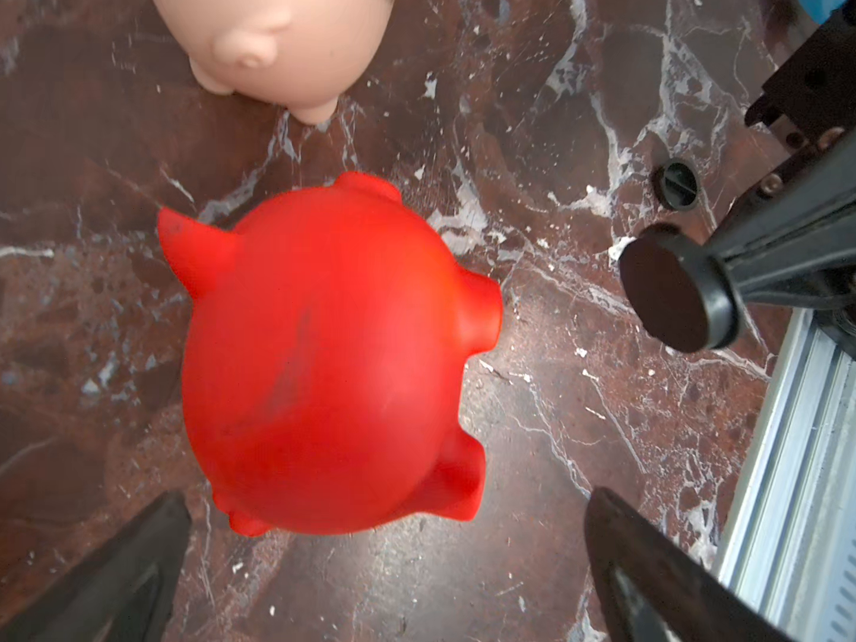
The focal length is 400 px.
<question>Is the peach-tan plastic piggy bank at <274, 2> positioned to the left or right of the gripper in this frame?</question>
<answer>left</answer>
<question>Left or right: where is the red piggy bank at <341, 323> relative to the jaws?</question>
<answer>left</answer>
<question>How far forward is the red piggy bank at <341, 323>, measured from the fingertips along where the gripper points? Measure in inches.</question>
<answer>~1.1 in</answer>
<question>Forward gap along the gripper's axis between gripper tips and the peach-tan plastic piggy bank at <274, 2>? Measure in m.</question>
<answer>~0.095 m</answer>
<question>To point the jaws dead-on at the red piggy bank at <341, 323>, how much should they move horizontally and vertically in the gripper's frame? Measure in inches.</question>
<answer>left: 0.4 in / up: 1.2 in</answer>
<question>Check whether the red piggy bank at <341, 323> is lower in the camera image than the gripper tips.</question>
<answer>no</answer>
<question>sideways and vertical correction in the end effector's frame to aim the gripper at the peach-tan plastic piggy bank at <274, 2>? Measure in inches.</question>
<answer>left: 1.4 in / up: 4.2 in</answer>
